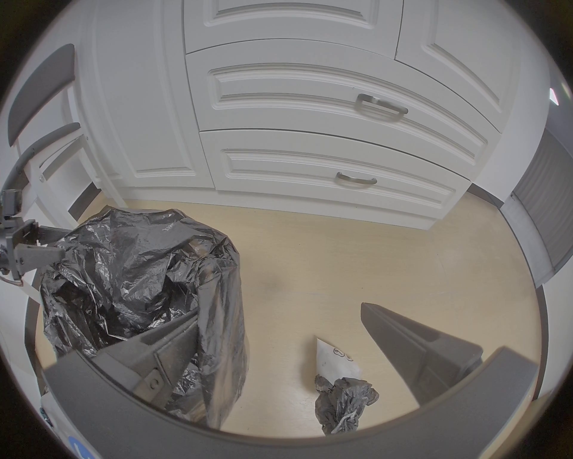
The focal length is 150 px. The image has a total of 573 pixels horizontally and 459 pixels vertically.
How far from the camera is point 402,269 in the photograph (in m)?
0.396

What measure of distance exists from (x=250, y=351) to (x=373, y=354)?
27.4 centimetres

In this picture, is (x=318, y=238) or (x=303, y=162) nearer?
(x=303, y=162)

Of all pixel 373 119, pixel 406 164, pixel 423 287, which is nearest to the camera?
pixel 373 119

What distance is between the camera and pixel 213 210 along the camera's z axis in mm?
508

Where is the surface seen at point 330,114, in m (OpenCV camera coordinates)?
(0.089, -0.232, 0.259)

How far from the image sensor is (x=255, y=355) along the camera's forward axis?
0.262 metres

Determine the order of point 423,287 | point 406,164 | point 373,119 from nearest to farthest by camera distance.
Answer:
point 373,119 < point 406,164 < point 423,287

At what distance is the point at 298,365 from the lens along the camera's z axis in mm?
254

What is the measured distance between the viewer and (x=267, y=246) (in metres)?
0.430

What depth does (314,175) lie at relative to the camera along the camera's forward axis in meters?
0.381

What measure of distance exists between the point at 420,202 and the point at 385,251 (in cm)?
19.5

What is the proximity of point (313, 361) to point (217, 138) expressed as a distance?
0.546 metres

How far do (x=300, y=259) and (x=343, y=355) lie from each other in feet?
0.811

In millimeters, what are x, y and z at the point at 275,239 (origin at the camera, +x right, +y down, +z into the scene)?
(-32, 27, 445)

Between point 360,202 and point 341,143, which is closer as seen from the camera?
point 341,143

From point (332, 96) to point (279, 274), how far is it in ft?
1.349

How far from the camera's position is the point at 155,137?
30.6 cm

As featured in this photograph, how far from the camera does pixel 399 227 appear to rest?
0.497 m

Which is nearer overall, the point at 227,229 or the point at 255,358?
the point at 255,358

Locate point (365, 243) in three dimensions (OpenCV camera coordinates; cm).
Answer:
(24.8, 4.3, 44.8)

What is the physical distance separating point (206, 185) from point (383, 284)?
0.596 meters

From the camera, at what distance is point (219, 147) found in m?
0.339
